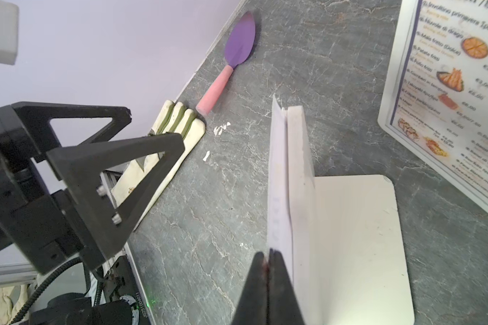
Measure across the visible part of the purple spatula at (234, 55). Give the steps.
Actual size ≈ 19.9 cm
Edges: (207, 114), (253, 16)
Apparent size = √((253 − 207)² + (114 − 16)²) = 108 px
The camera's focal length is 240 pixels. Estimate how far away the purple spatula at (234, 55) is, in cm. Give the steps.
Depth = focal length × actual size ÷ apparent size = 240 × 19.9 ÷ 108 = 44.2 cm
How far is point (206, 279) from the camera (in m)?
0.37
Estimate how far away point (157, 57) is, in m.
0.51
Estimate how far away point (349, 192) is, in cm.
30.4
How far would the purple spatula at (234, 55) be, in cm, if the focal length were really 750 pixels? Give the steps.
Depth = focal length × actual size ÷ apparent size = 750 × 19.9 ÷ 108 = 138.2 cm
